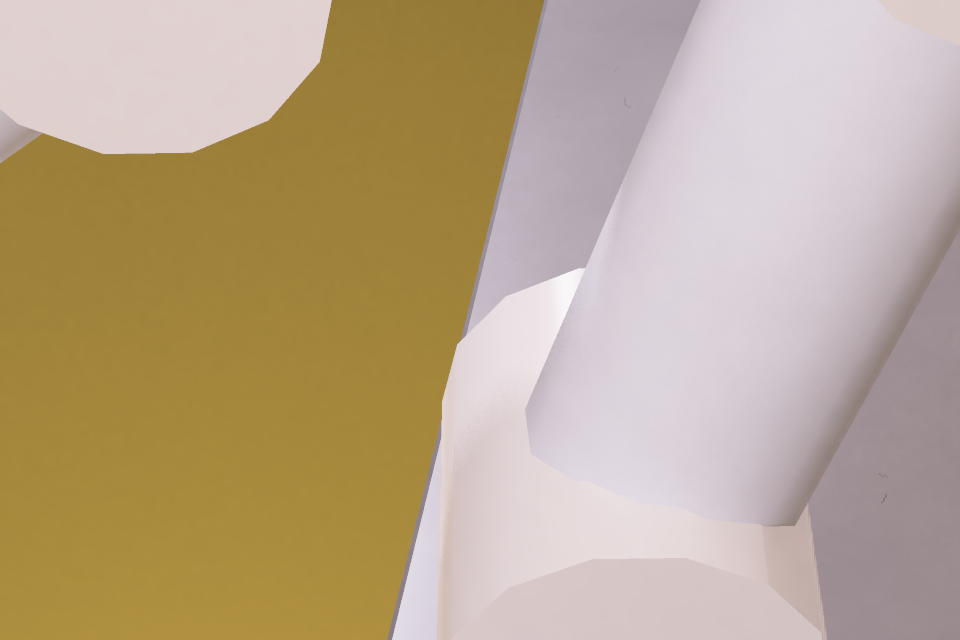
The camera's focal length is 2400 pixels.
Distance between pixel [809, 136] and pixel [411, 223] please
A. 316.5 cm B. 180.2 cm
B
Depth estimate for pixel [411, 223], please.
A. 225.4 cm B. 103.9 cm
A
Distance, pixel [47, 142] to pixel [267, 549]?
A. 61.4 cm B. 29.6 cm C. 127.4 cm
A
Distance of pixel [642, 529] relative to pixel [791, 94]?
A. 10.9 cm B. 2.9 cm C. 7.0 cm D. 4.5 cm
A
